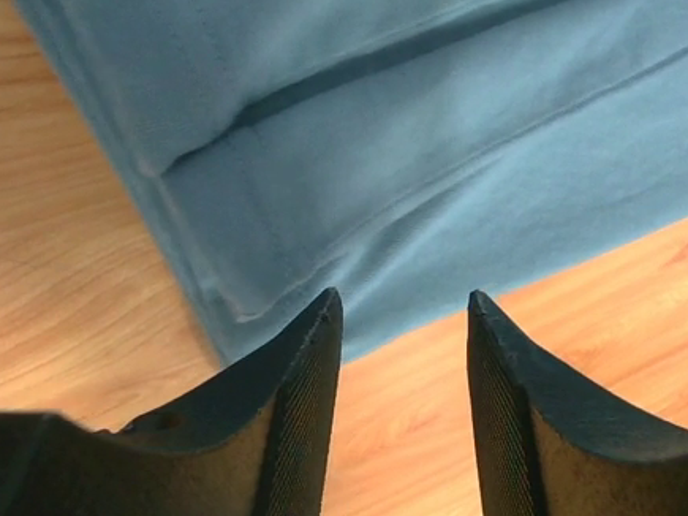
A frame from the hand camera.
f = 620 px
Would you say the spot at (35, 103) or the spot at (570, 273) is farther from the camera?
spot at (570, 273)
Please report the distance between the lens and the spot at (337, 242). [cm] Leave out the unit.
16.0
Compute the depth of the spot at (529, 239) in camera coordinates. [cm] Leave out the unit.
20.2
